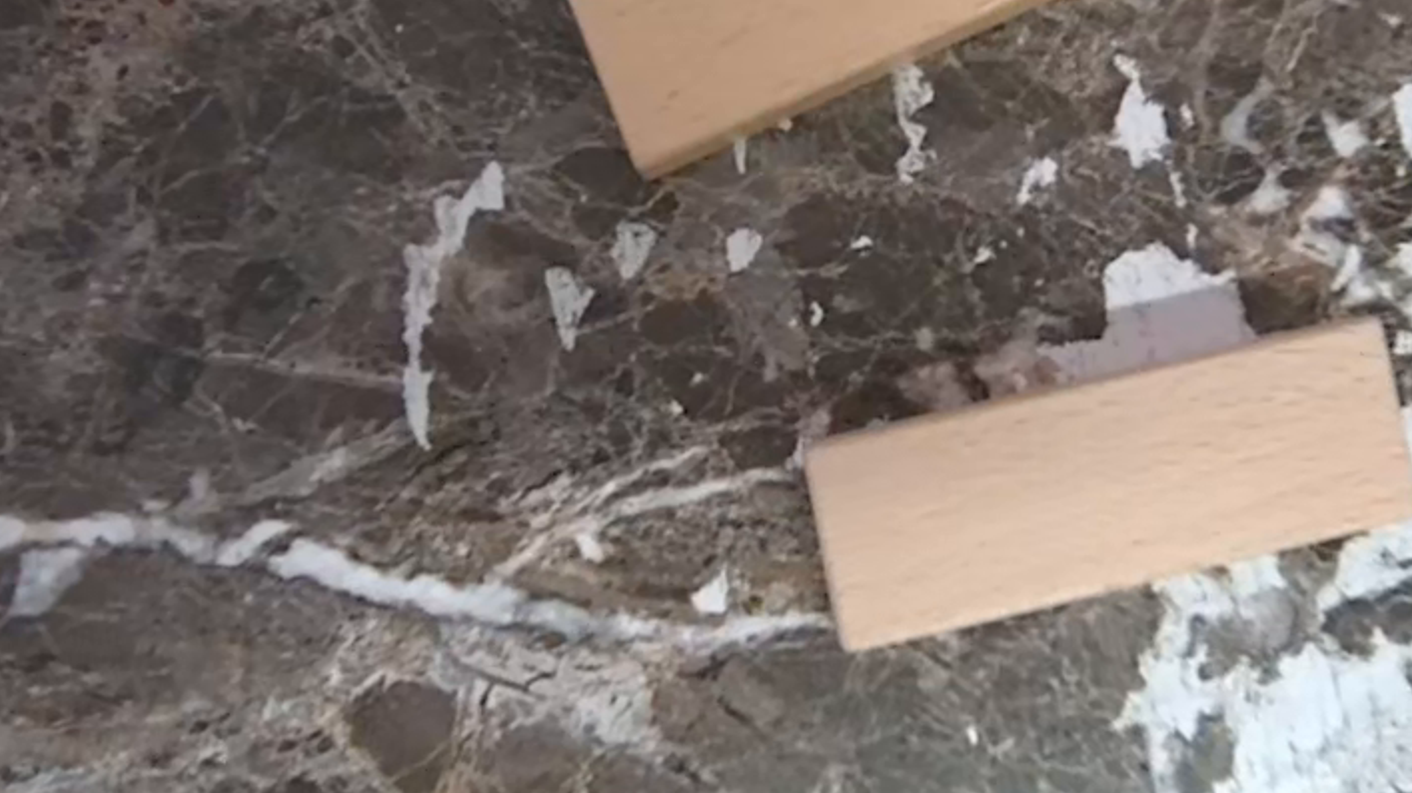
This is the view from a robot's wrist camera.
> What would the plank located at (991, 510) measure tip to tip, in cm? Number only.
8.8
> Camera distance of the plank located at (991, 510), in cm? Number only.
19.8
